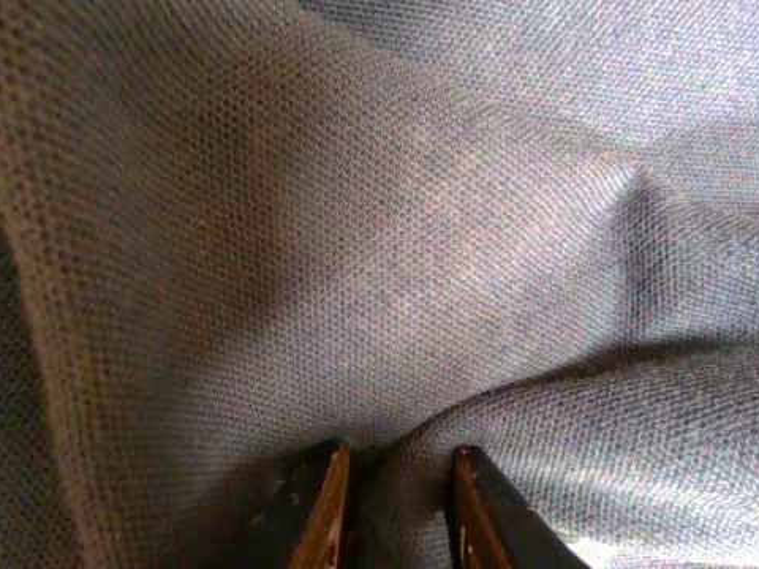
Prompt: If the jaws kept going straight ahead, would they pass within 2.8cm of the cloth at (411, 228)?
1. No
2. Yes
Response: 1. No

